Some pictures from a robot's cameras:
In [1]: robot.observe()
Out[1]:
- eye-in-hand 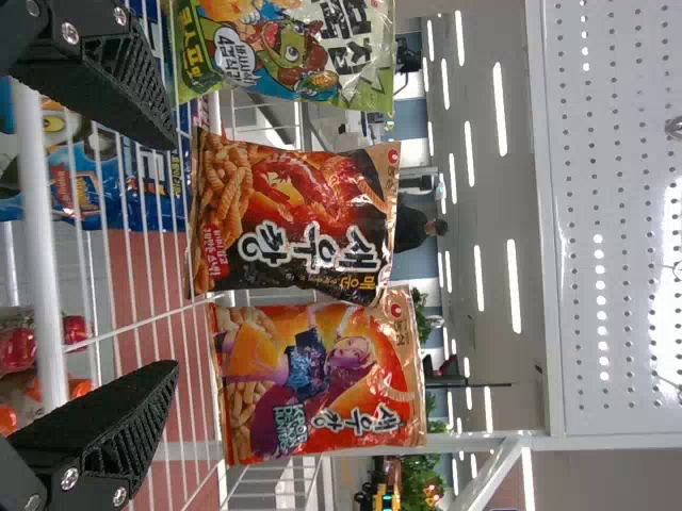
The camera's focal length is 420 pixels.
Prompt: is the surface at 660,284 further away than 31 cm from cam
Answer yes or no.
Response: Yes.

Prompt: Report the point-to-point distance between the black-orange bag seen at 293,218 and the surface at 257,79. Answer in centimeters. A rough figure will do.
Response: 14

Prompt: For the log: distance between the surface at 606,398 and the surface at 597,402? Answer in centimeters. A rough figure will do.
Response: 1

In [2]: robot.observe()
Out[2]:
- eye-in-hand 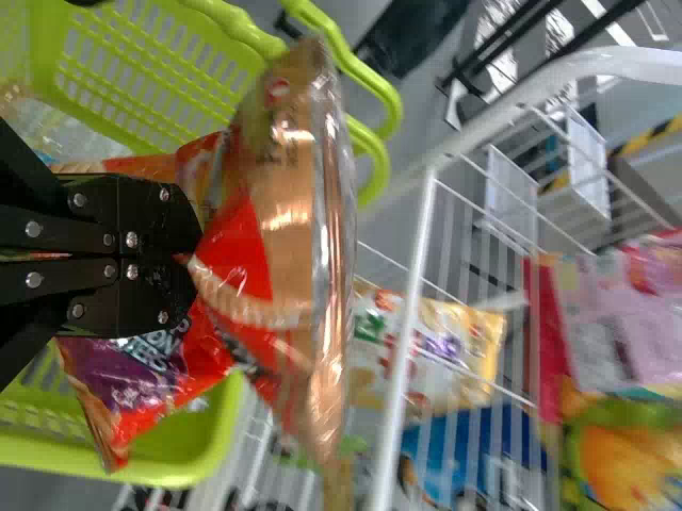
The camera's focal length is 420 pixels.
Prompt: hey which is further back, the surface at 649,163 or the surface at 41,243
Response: surface at 649,163

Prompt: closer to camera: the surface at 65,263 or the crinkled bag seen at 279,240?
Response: surface at 65,263

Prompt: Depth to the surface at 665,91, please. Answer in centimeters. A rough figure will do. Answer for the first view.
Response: 42

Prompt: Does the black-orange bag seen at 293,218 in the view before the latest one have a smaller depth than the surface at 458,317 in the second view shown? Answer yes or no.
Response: Yes.

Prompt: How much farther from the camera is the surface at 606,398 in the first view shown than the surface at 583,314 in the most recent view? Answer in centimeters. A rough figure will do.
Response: 7

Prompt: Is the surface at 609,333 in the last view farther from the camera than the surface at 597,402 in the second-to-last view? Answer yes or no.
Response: No.

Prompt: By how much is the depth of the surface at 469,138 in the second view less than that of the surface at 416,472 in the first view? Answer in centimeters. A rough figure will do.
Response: 708

